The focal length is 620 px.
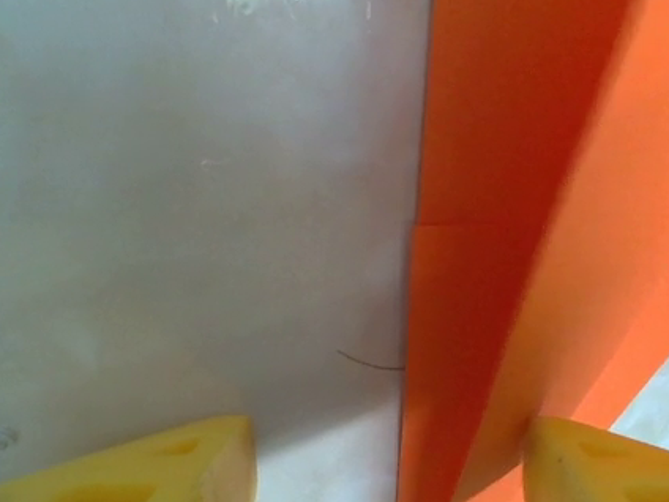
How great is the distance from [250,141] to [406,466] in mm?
61

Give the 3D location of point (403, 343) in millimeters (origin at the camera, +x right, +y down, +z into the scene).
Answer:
(11, 15, 100)

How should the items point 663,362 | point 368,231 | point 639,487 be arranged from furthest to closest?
1. point 663,362
2. point 368,231
3. point 639,487

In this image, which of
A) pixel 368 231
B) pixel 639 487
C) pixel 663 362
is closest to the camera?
pixel 639 487

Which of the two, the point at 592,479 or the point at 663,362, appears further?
the point at 663,362

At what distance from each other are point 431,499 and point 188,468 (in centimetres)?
4.4

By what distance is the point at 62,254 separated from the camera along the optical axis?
0.077m

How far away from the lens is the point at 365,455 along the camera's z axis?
0.105 meters

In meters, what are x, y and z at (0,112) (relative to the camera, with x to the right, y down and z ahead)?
(-0.036, -0.015, 0.069)

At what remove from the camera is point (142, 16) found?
7.0cm

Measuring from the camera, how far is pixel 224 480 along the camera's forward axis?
8.1 centimetres

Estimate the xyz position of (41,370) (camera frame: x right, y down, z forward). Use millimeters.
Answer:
(-36, 15, 81)

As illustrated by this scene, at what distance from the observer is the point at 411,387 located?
0.100 metres

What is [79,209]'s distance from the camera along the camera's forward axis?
0.247 feet

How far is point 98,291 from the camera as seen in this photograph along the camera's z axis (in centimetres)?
8.0

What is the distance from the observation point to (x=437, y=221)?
0.089m

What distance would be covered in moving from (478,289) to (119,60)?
2.14 inches

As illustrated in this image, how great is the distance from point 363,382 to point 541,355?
2.9cm

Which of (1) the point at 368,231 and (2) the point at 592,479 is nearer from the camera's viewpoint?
(2) the point at 592,479

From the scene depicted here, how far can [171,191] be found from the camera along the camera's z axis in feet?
0.257

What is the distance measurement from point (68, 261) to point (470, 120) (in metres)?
0.054

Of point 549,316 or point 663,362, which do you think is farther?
point 663,362

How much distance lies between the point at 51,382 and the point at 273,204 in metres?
0.036
